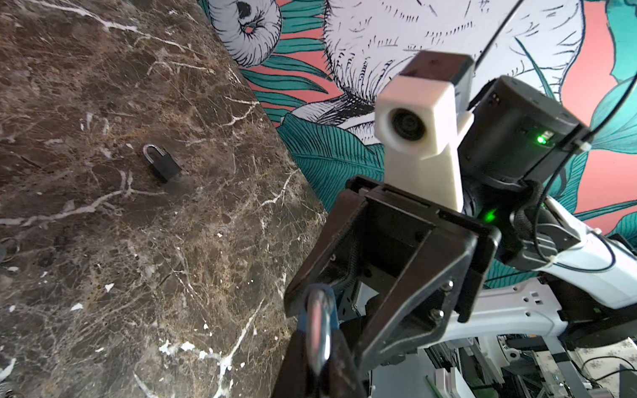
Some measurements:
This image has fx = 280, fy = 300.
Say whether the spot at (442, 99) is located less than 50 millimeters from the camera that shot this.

No.

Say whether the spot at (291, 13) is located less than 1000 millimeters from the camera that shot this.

Yes.

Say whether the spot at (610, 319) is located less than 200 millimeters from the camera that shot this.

No.

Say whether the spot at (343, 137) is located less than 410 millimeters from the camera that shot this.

No.

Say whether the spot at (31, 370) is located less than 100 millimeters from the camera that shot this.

No.

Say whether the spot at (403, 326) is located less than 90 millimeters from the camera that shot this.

No.

